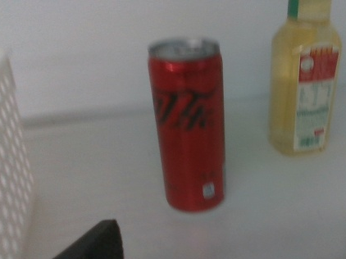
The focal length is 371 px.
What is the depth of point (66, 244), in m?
0.32
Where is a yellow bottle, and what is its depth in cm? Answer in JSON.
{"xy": [305, 82], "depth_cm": 37.4}
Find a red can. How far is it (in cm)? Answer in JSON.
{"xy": [186, 123], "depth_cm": 28.4}
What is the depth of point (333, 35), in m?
0.36
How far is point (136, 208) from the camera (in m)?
0.36
